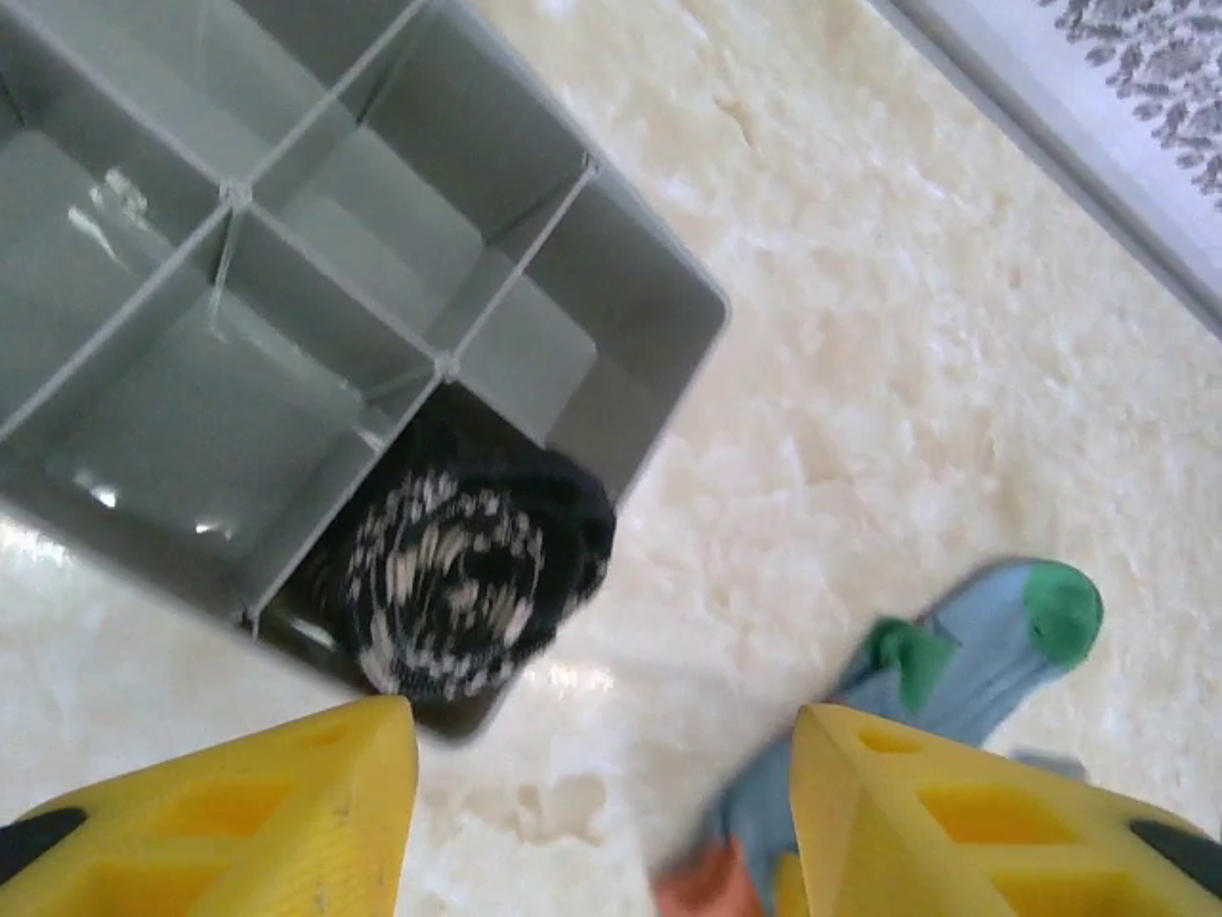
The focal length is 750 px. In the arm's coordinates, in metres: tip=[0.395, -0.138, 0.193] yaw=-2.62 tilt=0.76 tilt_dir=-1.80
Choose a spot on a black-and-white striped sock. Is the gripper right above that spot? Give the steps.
Black-and-white striped sock: pixel (464, 575)
Where the gripper would land: (384, 639)
Error right in the image ≈ 0.018 m
Error up in the image ≈ 0.014 m
Image right, in the arm's axes = (cos(yaw), sin(yaw)) = (cos(-2.62), sin(-2.62)) = (-0.867, -0.498)
Image up, in the arm's axes = (-sin(yaw), cos(yaw)) = (0.498, -0.867)
Move = error right × image right + error up × image up = 0.018 × (-0.867, -0.498) + 0.014 × (0.498, -0.867) = (-0.009, -0.021) m
Target = tip + move = (0.395, -0.138) + (-0.009, -0.021) = (0.386, -0.159) m
Length of the move = √((-0.009)² + (-0.021)²) = 0.023 m
Lined up (within 0.02 m)? 0.023 ≥ 0.02, so no
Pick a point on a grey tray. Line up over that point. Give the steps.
Grey tray: pixel (631, 316)
Where the gripper would land: (384, 639)
Error right in the image ≈ 0.100 m
Error up in the image ≈ 0.100 m
Image right, in the arm's axes = (cos(yaw), sin(yaw)) = (cos(-2.62), sin(-2.62)) = (-0.867, -0.498)
Image up, in the arm's axes = (-sin(yaw), cos(yaw)) = (0.498, -0.867)
Move = error right × image right + error up × image up = 0.100 × (-0.867, -0.498) + 0.100 × (0.498, -0.867) = (-0.037, -0.137) m
Target = tip + move = (0.395, -0.138) + (-0.037, -0.137) = (0.358, -0.275) m
Length of the move = √((-0.037)² + (-0.137)²) = 0.142 m
Lined up to begin with (within 0.02 m)? 0.142 ≥ 0.02, so no
